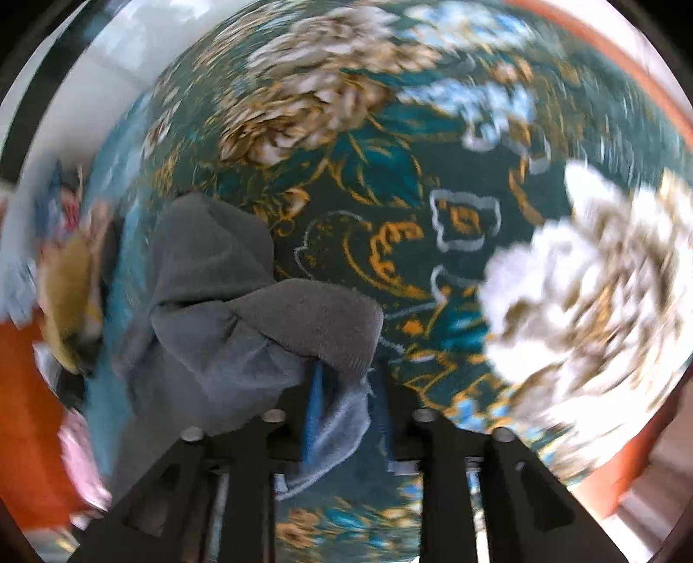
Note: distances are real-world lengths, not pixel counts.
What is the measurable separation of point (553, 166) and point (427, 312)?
167mm

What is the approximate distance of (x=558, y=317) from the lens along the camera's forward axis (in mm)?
140

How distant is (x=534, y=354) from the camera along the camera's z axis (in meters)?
0.145

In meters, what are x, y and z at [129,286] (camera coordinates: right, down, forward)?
(-0.369, -0.021, 0.344)

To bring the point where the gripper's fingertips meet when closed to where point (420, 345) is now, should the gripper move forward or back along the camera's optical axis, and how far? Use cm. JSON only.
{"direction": "forward", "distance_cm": 4.6}

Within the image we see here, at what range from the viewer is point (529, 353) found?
0.480ft

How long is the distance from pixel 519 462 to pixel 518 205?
0.176 meters

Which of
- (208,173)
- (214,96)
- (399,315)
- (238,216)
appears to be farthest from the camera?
(214,96)

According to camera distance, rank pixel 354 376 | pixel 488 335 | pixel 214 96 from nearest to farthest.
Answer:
1. pixel 354 376
2. pixel 488 335
3. pixel 214 96

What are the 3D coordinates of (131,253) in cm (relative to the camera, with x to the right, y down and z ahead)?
(-38.4, -8.2, 35.8)

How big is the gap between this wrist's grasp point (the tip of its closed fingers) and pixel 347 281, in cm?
8.5

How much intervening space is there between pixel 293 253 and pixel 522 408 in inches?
8.50

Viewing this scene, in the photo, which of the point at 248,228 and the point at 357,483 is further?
the point at 248,228

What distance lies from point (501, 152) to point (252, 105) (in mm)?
327

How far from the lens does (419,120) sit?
19.8 cm

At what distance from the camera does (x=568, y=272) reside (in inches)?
5.50

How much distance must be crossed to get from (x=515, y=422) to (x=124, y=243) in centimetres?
63.2

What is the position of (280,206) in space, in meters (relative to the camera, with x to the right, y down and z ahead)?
(-0.061, -0.086, 0.234)

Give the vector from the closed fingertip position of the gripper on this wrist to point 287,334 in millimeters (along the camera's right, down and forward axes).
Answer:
(-32, -18, 8)

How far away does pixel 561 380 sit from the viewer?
13.5 centimetres

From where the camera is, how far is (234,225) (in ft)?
0.676

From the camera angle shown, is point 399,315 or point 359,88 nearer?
point 399,315

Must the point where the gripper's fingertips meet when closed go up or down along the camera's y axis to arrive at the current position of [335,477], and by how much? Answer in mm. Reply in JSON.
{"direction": "down", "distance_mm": 109}

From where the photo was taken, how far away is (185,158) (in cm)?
33.2

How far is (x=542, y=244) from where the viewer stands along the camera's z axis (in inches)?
5.88

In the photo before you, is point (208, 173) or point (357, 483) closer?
point (357, 483)

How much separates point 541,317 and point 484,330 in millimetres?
44
